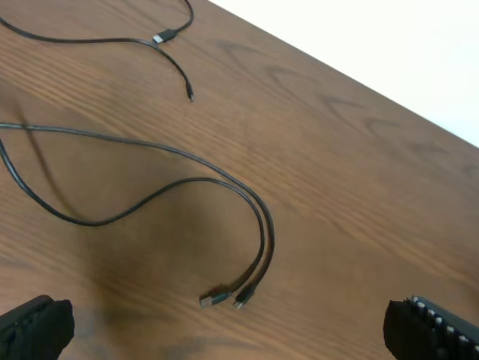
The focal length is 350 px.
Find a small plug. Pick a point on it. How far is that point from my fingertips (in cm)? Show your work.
Where the fingertips would meet: at (227, 316), depth ≈ 9.5 cm
Small plug: at (218, 294), depth ≈ 38.1 cm
Ahead = object depth - fingertip depth = 38.1 - 9.5 = 28.6 cm
Right of the fingertips ≈ -1.3 cm
Down from the fingertips ≈ 7.7 cm
Straight-line distance = sqrt(ahead^2 + right^2 + down^2) = sqrt(28.6^2 + (-1.3)^2 + 7.7^2) = 29.6 cm
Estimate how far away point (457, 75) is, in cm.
62.7
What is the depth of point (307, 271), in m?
0.44
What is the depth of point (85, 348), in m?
0.31
